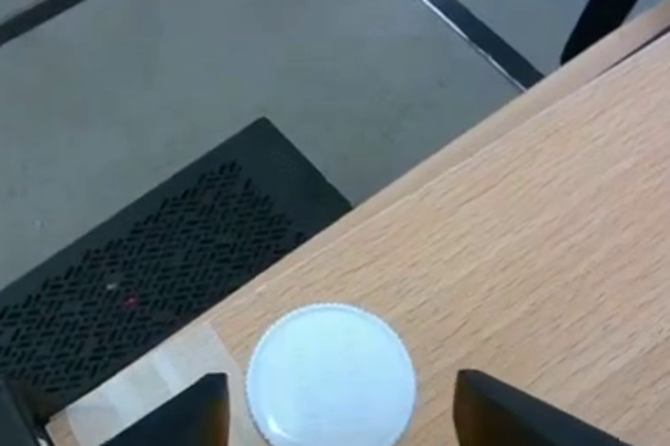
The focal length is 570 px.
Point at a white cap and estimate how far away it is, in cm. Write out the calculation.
Position in the image: (331, 375)
Edges: (247, 388), (415, 388)
Span in pixels = 415 - 247 = 168 px
True span ≈ 2.6 cm
Distance = focal length · true span / span in pixels = 570 · 2.6 / 168 = 8.8 cm
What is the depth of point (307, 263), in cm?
15.6
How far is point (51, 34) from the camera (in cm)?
149.2
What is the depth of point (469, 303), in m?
0.150
